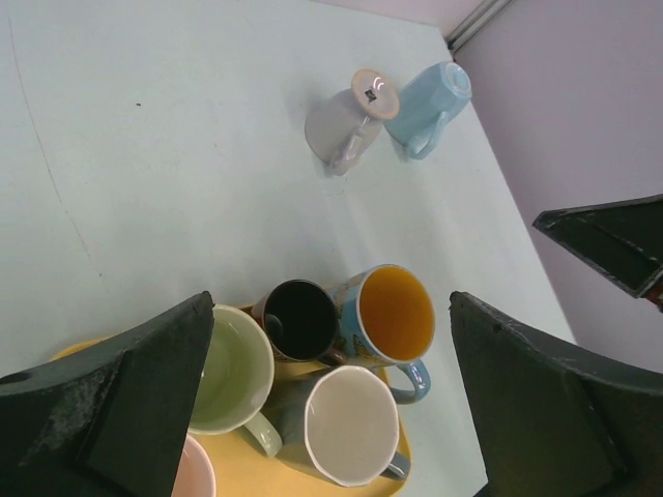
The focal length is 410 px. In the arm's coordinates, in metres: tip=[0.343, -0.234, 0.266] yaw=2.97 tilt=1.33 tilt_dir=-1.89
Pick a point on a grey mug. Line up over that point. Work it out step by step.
Grey mug: at (342, 129)
Going straight down, the gripper lands at: (183, 373)
Error right in the image: about 0.128 m
Error up in the image: about 0.273 m
Image right, in the arm's axes = (cos(yaw), sin(yaw)) = (cos(2.97), sin(2.97)) = (-0.985, 0.171)
Image up, in the arm's axes = (-sin(yaw), cos(yaw)) = (-0.171, -0.985)
Move = error right * image right + error up * image up = 0.128 * (-0.985, 0.171) + 0.273 * (-0.171, -0.985) = (-0.173, -0.247) m
Goal = tip + move = (0.343, -0.234) + (-0.173, -0.247) = (0.170, -0.481) m
Length of the move = sqrt((-0.173)^2 + (-0.247)^2) = 0.302 m
Lined up already (within 0.02 m)? 0.302 >= 0.02, so no
